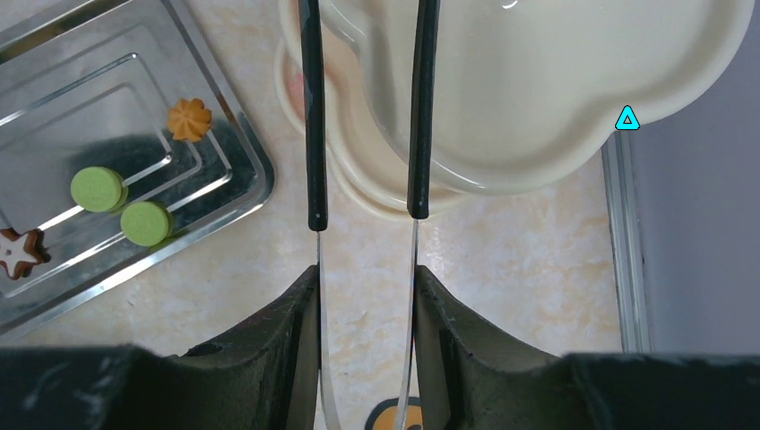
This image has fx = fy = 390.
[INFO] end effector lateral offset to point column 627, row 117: right 4.5 in
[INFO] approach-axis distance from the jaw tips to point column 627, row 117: 2.5 in
